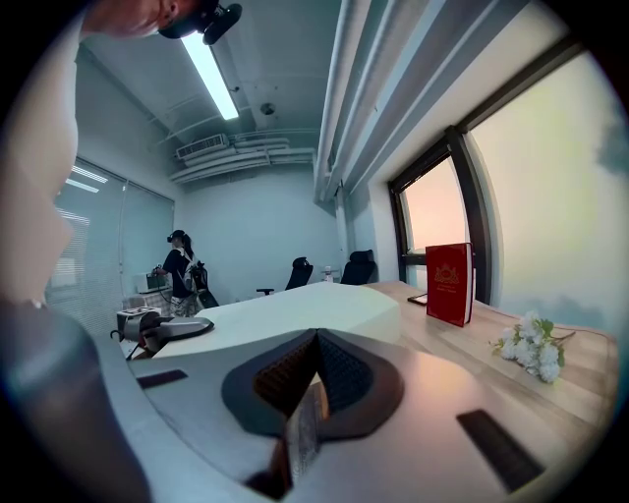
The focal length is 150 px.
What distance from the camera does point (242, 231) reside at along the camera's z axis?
8.208 ft

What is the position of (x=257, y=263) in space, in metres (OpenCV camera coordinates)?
(-1.040, 0.157, 2.508)

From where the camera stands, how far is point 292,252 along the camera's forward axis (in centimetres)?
255.2

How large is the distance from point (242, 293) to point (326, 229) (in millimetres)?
1914

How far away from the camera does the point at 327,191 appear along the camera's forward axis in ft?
7.19

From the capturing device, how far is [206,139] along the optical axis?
1613mm

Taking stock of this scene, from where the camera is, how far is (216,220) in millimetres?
2463

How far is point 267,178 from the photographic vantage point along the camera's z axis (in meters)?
2.56

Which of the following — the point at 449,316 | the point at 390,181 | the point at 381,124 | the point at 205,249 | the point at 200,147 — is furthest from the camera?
the point at 205,249

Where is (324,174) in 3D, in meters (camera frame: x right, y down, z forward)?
(0.097, -1.001, 1.707)

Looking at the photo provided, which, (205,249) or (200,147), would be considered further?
(205,249)

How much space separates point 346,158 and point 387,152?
43.4 cm

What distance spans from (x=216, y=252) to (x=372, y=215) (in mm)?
2668

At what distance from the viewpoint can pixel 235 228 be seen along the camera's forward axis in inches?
98.14

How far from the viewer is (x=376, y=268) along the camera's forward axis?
154.0 centimetres

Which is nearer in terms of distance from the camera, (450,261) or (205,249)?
(450,261)

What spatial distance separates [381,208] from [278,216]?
1746mm
